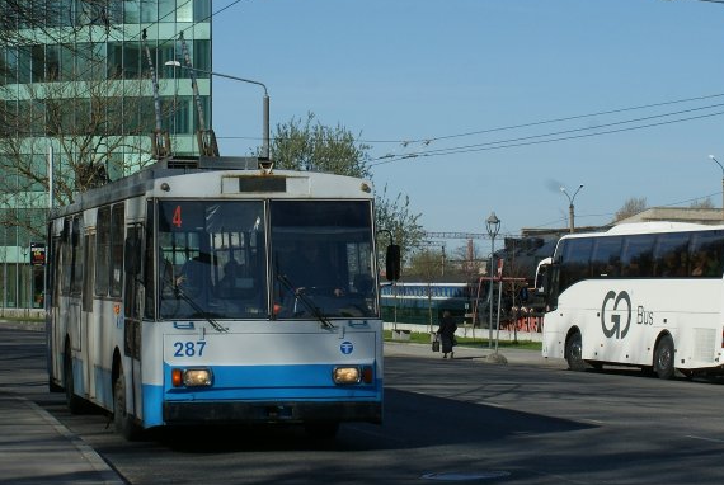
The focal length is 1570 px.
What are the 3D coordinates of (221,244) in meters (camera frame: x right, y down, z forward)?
(-1.44, 0.02, 16.06)

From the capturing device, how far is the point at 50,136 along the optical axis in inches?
2436

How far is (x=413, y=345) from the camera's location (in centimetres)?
5681

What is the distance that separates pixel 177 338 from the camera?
15672mm

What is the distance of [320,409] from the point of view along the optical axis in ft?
52.2

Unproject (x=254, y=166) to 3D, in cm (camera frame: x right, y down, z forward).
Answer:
(-115, -81, 1676)

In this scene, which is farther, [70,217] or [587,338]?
[587,338]

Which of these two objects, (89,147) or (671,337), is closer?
(671,337)

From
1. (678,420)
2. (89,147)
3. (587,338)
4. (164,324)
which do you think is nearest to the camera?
(164,324)

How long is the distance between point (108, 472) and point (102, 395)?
572 centimetres

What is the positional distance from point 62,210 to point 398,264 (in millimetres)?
8086

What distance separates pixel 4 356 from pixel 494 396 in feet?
58.1

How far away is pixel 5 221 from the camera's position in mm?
67003

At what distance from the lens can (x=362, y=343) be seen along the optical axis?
1604 centimetres

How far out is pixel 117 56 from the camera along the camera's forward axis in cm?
7215

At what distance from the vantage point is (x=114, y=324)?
17695 mm

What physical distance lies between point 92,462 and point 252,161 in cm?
413

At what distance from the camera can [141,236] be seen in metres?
16.3

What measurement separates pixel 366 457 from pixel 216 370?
180 cm

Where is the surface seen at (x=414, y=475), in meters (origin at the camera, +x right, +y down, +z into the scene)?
(0.48, 2.13, 14.43)

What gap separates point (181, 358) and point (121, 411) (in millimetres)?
2371

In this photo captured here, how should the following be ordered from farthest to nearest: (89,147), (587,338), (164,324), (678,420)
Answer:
(89,147) → (587,338) → (678,420) → (164,324)

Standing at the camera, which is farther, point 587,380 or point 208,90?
point 208,90
